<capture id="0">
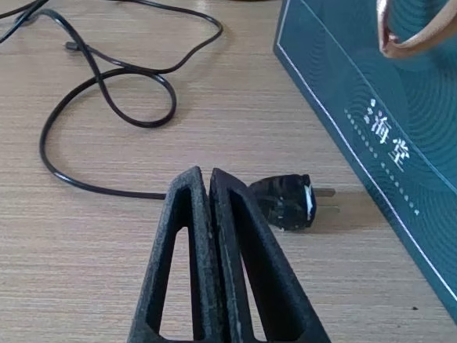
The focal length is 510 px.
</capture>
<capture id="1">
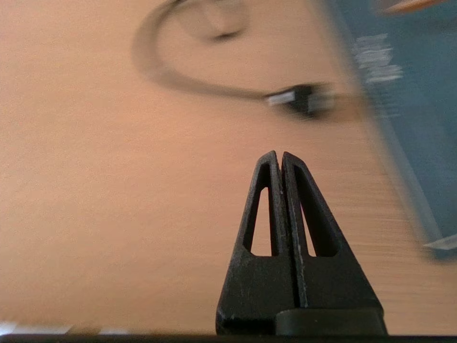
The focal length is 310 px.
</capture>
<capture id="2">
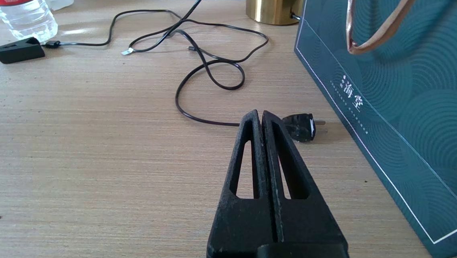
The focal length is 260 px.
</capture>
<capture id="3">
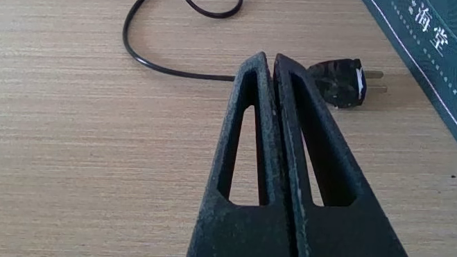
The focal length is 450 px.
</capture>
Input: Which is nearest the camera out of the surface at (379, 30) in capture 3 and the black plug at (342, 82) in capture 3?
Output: The black plug at (342, 82) in capture 3
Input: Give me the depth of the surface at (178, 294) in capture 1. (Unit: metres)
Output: About 0.203 m
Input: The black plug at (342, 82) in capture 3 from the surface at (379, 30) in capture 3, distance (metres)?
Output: About 0.081 m
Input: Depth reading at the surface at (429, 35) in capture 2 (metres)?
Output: About 0.172 m
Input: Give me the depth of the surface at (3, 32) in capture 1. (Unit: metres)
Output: About 0.287 m
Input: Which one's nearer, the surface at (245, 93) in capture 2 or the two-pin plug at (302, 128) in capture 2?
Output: The two-pin plug at (302, 128) in capture 2
